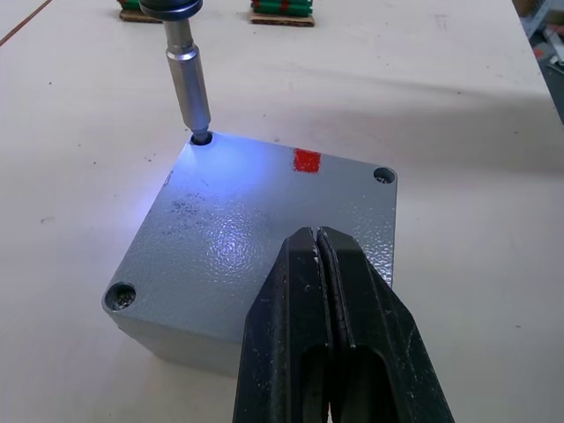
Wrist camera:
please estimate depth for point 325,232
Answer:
9.3 centimeters
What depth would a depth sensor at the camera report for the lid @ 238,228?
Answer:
10.5 centimeters
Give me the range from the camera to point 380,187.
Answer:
11.9 centimeters
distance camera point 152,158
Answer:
18.3 centimeters
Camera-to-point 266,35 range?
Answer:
25.9 centimeters
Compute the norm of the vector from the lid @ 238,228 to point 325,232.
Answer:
2.8 centimeters
